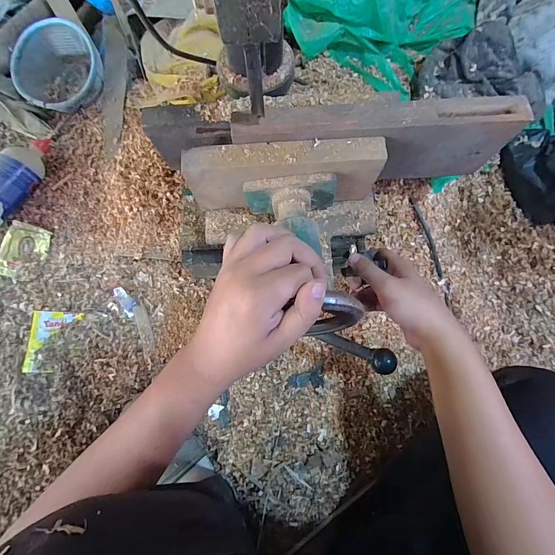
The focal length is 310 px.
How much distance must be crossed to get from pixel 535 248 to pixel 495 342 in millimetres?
208

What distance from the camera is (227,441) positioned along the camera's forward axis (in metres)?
0.504

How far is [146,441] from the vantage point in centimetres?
25.6

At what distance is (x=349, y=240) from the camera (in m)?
0.406

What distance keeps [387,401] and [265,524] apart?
0.258 metres

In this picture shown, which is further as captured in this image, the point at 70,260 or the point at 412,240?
the point at 70,260

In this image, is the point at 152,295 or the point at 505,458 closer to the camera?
the point at 505,458

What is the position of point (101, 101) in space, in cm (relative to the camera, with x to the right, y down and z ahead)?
(-37.4, -37.4, 65.7)

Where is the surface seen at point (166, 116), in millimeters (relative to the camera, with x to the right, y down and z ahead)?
(-122, -177, 340)

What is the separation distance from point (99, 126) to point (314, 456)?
0.728m

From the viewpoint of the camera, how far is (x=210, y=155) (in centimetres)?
32.0

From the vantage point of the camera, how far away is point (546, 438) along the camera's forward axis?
0.333 m

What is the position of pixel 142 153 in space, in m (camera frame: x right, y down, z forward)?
(-0.209, -0.192, 0.481)

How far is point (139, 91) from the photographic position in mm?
617

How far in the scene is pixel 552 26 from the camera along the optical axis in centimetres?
50.3

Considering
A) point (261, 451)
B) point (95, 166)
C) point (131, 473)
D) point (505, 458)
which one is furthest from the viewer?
point (95, 166)

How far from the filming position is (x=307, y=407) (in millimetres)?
502

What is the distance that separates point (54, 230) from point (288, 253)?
1.801ft

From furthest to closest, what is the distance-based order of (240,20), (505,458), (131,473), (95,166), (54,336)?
1. (95,166)
2. (54,336)
3. (505,458)
4. (131,473)
5. (240,20)

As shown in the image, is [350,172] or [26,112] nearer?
[350,172]

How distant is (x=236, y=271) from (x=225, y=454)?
38.1cm

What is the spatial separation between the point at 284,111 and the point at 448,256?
0.376 meters

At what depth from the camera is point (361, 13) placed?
1.565 feet
